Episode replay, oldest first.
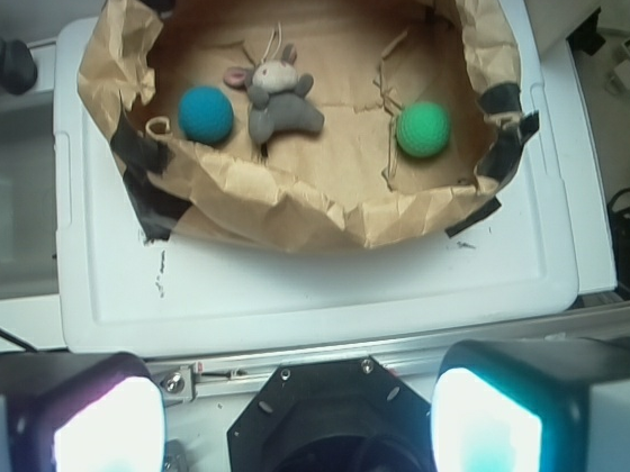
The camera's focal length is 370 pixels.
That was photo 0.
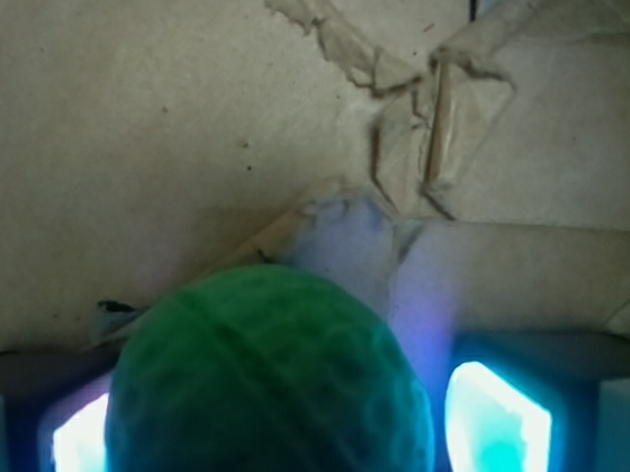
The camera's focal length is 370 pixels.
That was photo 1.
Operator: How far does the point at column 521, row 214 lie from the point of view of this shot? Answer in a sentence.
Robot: I'd estimate 58 mm.
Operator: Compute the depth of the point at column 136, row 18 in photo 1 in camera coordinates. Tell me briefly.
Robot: Looks like 54 mm.
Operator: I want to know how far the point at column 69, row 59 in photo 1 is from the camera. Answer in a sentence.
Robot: I'd say 54 mm.
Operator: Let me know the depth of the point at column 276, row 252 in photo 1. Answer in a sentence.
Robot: That's 57 mm.
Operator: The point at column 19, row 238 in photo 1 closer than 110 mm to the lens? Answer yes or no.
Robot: yes
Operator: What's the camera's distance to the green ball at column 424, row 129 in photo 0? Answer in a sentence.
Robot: It's about 272 mm away.
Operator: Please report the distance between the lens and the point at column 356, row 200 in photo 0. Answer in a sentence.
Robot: I'd say 306 mm.
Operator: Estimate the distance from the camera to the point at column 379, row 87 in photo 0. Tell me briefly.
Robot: Estimated at 310 mm.
